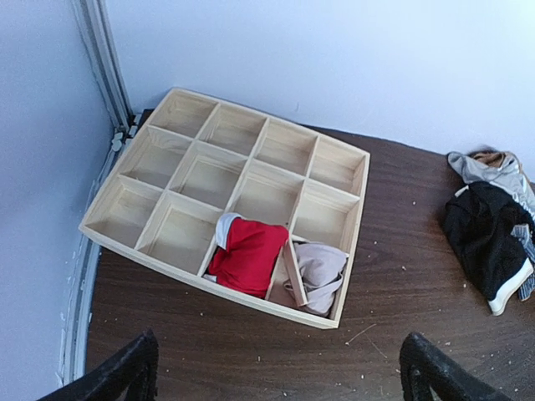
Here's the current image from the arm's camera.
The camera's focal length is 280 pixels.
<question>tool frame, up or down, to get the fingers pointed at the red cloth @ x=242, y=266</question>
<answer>Down.</answer>
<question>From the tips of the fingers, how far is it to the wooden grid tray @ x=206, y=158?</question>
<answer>Around 344 mm.</answer>
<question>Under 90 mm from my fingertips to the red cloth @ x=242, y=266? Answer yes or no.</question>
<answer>No.</answer>
